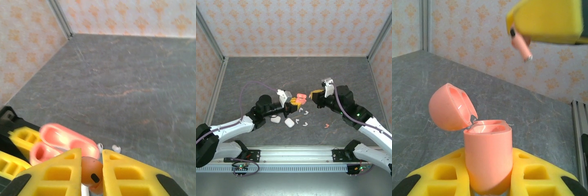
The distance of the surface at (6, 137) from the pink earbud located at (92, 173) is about 4.9 inches.
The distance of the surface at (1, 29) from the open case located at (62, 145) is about 27.1 inches.
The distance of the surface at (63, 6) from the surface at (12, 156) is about 32.0 inches.
